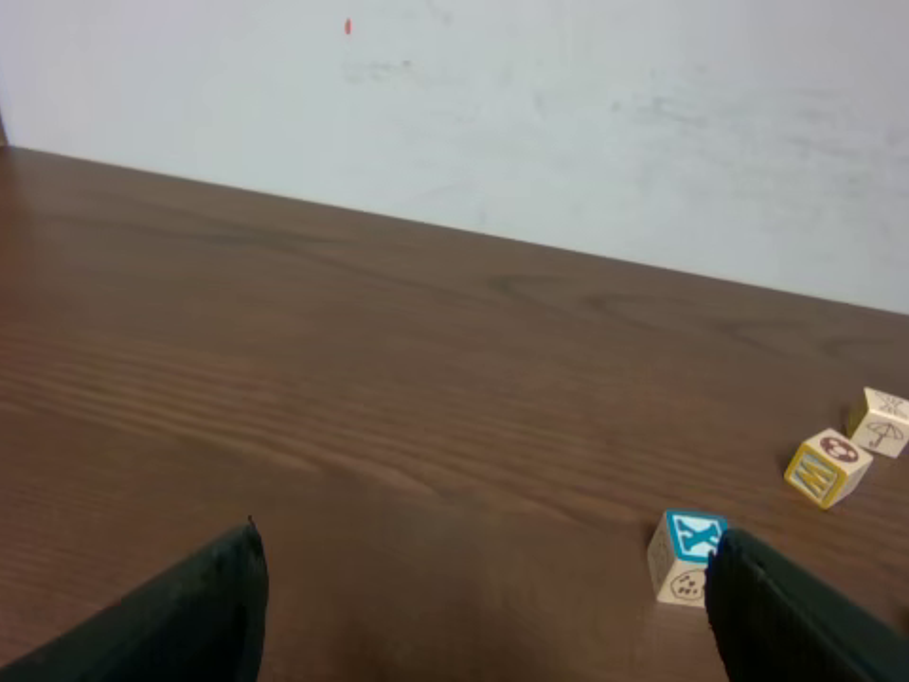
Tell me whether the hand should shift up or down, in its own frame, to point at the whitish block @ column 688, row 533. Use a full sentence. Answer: To aim directly at the whitish block @ column 688, row 533, the end effector must shift, in its own frame, down.
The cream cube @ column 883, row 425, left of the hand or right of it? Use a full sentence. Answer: Relative to the end effector, the cream cube @ column 883, row 425 falls on the right.
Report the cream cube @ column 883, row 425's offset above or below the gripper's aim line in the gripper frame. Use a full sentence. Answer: For the arm to point straight at the cream cube @ column 883, row 425, its up/down shift in the end effector's frame is 149mm down.
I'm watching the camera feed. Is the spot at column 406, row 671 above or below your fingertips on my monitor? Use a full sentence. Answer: The spot at column 406, row 671 appears below the fingertips in the image.
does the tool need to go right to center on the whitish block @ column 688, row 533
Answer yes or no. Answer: yes
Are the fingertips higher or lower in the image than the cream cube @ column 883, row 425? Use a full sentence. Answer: In the image, the fingertips appear lower than the cream cube @ column 883, row 425.
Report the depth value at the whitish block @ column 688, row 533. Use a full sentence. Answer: From where the picture was taken, the whitish block @ column 688, row 533 is about 282mm away.
